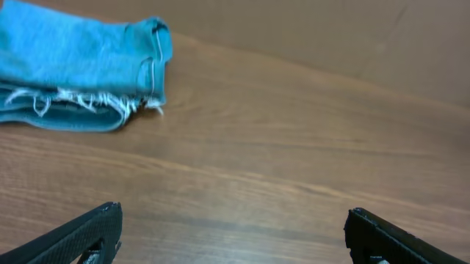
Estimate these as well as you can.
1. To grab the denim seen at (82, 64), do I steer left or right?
left
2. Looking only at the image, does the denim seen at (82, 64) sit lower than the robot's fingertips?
no
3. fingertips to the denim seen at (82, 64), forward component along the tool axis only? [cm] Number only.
23.4
